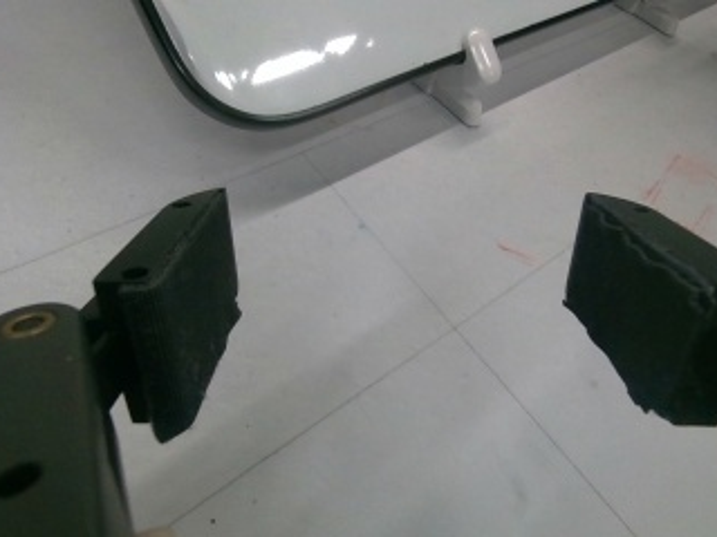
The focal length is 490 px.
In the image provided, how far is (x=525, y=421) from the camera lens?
0.144m

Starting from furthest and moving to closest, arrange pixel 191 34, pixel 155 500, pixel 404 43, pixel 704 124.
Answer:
pixel 704 124
pixel 404 43
pixel 191 34
pixel 155 500

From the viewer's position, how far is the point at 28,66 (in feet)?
0.678

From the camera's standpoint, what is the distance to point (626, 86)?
0.830 ft

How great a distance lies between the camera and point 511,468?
0.136 meters

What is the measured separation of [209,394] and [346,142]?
4.55 inches

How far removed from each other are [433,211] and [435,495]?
0.101m

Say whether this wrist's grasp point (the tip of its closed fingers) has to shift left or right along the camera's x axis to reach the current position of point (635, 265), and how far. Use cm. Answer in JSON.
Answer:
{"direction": "right", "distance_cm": 4.1}

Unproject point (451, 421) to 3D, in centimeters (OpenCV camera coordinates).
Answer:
(2.7, 4.5, 14.2)

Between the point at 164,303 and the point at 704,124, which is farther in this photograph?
the point at 704,124

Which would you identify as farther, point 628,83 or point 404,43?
point 628,83

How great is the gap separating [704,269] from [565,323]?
0.313 ft

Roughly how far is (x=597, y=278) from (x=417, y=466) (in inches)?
2.84

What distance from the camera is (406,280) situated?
0.168 metres

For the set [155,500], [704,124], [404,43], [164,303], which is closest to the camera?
[164,303]

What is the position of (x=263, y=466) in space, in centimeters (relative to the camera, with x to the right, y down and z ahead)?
(-2.5, 5.3, 12.9)

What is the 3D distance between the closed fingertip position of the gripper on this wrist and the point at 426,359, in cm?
5.7

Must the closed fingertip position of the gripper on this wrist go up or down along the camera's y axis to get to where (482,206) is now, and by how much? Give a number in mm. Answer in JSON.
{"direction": "up", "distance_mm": 20}

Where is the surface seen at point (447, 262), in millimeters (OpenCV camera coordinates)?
(32, -2, 174)

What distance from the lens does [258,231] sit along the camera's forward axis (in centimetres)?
17.2

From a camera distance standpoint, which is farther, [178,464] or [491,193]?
[491,193]

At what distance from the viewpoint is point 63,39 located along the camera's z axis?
0.220 metres

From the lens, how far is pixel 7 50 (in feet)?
0.691

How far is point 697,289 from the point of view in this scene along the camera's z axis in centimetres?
7.2

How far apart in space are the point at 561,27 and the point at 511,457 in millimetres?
250

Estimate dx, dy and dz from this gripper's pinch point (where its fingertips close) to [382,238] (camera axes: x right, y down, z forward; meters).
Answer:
(0.000, -0.006, 0.070)

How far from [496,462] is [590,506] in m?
0.028
